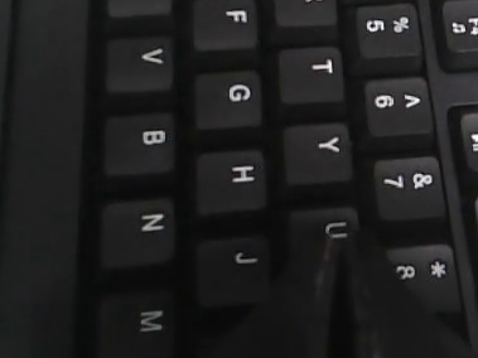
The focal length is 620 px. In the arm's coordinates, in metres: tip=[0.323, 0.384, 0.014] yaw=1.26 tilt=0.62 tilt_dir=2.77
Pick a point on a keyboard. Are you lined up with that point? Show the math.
Keyboard: pixel (208, 64)
Where the gripper would land, going straight down: (337, 312)
Error right in the picture ≈ -0.030 m
Error up in the picture ≈ 0.054 m
Picture right, in the arm's axes = (cos(yaw), sin(yaw)) = (cos(1.26), sin(1.26)) = (0.306, 0.952)
Picture up, in the arm's axes = (-sin(yaw), cos(yaw)) = (-0.952, 0.306)
Move = error right · picture right + error up · picture up = -0.030 · (0.306, 0.952) + 0.054 · (-0.952, 0.306) = (-0.061, -0.012) m
Target = tip + move = (0.323, 0.384) + (-0.061, -0.012) = (0.262, 0.372) m
Distance to move = √((-0.061)² + (-0.012)²) = 0.062 m
Lined up (within 0.02 m)? 0.062 ≥ 0.02, so no
